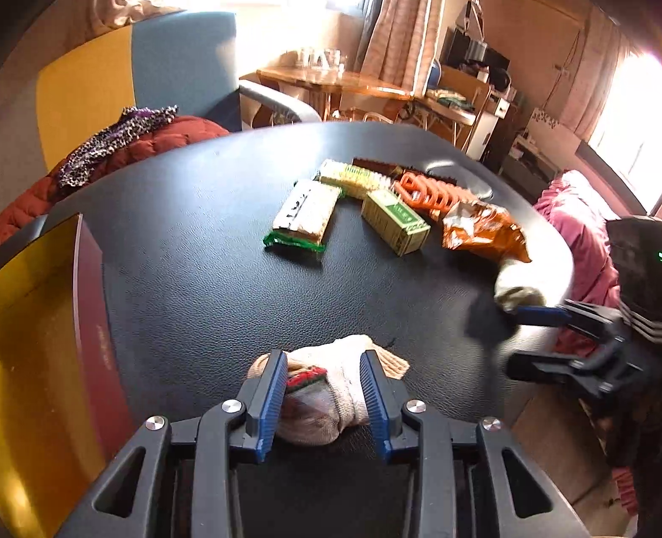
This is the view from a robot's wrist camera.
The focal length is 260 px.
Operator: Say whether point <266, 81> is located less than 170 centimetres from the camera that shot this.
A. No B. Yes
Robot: B
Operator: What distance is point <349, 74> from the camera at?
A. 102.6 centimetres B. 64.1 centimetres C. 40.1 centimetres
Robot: A
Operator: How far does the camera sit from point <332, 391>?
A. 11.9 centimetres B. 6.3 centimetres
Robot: A
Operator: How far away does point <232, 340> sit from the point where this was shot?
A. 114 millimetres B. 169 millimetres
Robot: B
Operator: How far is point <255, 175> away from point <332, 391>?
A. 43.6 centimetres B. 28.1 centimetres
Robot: B
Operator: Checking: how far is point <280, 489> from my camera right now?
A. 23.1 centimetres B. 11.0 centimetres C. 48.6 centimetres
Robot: B
